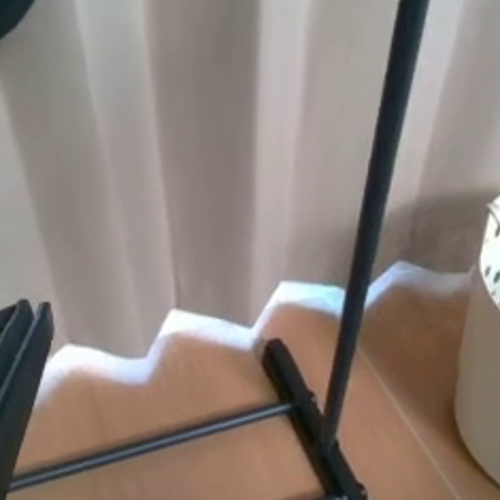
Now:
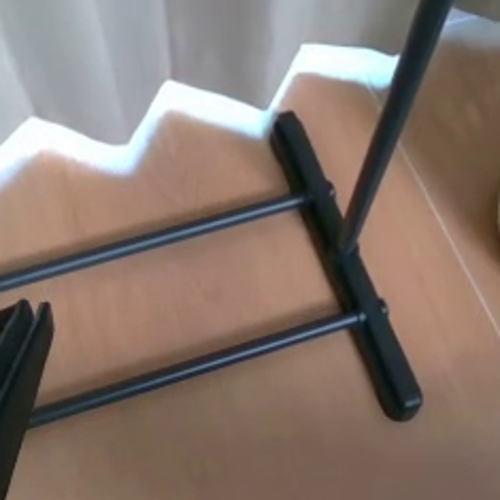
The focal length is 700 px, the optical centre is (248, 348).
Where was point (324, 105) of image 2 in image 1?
[303, 329]
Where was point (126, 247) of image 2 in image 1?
[143, 447]
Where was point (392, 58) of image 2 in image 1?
hidden
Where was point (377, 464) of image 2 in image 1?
out of view
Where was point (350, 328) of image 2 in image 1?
out of view
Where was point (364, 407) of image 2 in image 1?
out of view
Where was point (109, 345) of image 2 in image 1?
out of view
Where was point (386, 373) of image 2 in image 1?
out of view
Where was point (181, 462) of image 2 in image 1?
out of view
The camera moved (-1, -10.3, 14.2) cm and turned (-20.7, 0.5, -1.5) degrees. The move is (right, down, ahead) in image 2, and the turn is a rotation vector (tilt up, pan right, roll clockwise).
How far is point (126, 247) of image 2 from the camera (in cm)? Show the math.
In image 1: (143, 447)
Lens distortion: small
Corrected for the turn = (143, 447) rotated by (20.7, -0.5, 1.5) degrees = (136, 188)
Parallax in y = 188 - 247 = -59 px
Pixels from centre = 188 - 348 = -160 px
Depth = (focal length × move down - pixels from centre × move ahead) / parallax = (700 × (-10.3) - (-160) × 14.2) / (-59) = (-7210 - (-2272)) / (-59) = -4938 / (-59) = 83.7 cm
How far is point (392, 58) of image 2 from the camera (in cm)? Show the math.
In image 1: hidden, so can't triangulate
Depth ≈ 95.6 cm
